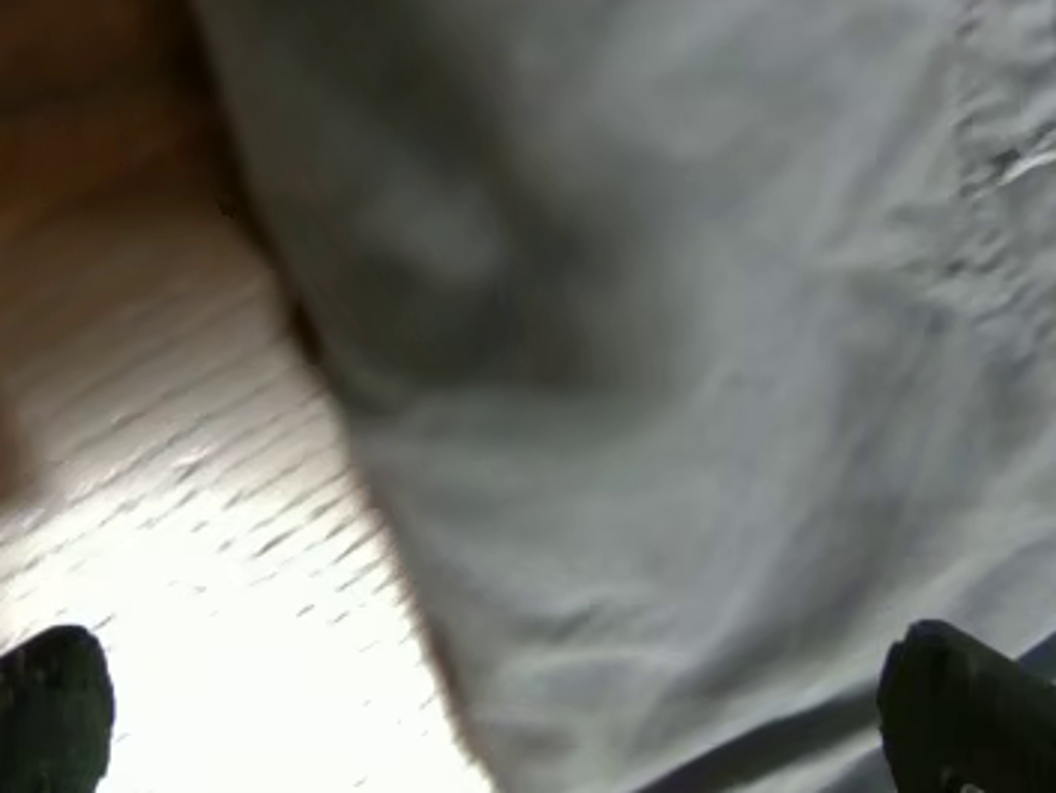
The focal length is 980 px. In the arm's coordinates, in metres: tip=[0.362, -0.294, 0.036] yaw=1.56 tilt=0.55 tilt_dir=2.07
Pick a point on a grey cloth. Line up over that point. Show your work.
Grey cloth: at (842, 130)
Spot straight below the gripper: (338, 517)
Offset right in the picture ≈ 0.081 m
Offset up in the picture ≈ 0.054 m
Picture right, in the arm's axes = (cos(yaw), sin(yaw)) = (cos(1.56), sin(1.56)) = (0.011, 1.000)
Picture up, in the arm's axes = (-sin(yaw), cos(yaw)) = (-1.000, 0.011)
Move = offset right × picture right + offset up × picture up = 0.081 × (0.011, 1.000) + 0.054 × (-1.000, 0.011) = (-0.053, 0.082) m
Goal = tip + move = (0.362, -0.294) + (-0.053, 0.082) = (0.309, -0.212) m
Distance to move = √((-0.053)² + 0.082²) = 0.098 m
Lined up already (within 0.02 m)? 0.098 ≥ 0.02, so no
